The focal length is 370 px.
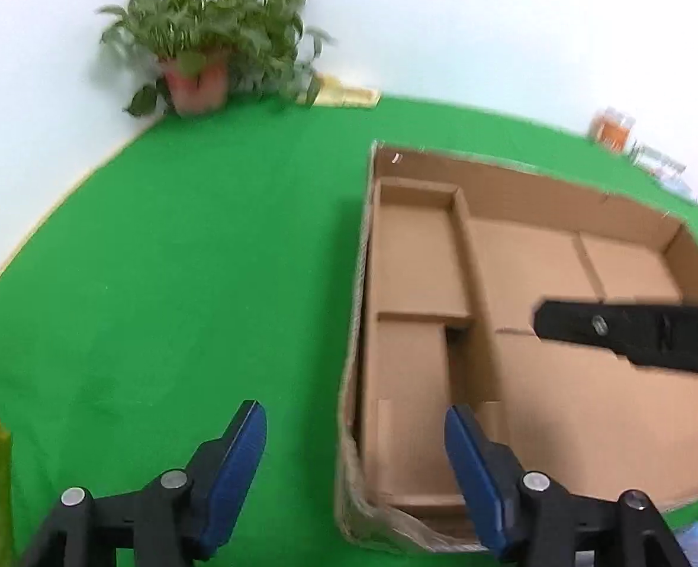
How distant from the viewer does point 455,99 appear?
0.72 metres

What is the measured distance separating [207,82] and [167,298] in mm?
507

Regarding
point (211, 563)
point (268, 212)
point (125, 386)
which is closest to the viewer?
point (211, 563)

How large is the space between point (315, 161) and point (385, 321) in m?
0.32

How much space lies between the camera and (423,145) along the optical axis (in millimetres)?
551

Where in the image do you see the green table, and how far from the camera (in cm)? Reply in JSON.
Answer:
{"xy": [174, 287], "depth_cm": 31.4}

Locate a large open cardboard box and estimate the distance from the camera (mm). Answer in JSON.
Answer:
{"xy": [528, 268], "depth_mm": 330}

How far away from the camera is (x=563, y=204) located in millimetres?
351

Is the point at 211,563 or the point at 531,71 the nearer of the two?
the point at 211,563

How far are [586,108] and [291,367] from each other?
877 millimetres

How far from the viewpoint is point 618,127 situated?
61.9 centimetres

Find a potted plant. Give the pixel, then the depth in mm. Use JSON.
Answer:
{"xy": [198, 36], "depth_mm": 487}

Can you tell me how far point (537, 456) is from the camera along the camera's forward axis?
0.20 meters

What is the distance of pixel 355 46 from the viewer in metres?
0.67

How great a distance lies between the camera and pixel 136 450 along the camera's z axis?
206 millimetres

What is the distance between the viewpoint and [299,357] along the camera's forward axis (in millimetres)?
269

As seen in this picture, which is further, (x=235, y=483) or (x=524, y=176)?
(x=524, y=176)

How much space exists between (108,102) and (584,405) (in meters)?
0.82

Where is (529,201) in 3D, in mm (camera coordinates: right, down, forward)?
(195, -92, 356)

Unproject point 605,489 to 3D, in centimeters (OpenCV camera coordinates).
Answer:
(18.2, 14.1, 17.9)
